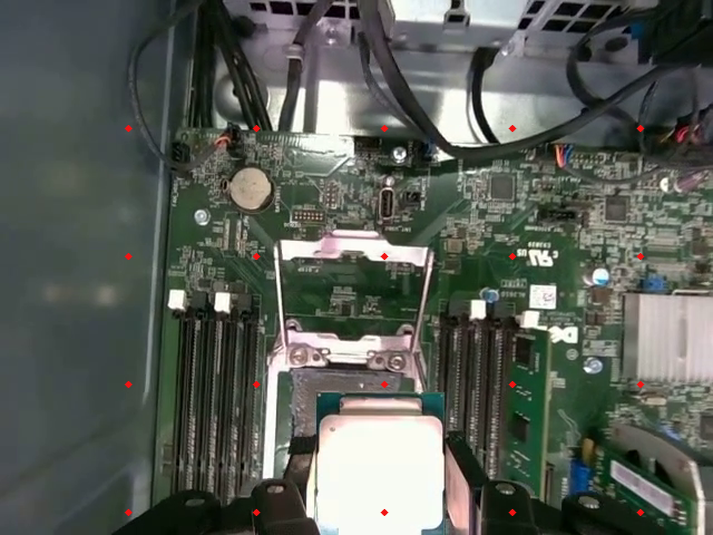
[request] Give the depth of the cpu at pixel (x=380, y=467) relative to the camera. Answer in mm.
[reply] 146
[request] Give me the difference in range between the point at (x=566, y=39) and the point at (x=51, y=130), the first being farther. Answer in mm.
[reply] 103
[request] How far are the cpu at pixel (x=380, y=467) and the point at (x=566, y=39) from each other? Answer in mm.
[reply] 230
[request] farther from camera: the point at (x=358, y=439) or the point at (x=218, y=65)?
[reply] point at (x=218, y=65)
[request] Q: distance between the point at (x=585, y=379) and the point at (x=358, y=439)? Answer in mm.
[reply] 132
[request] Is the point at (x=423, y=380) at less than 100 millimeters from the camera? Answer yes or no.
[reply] no
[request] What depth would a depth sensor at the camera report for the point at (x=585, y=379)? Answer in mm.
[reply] 216
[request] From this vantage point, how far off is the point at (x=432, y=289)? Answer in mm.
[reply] 216
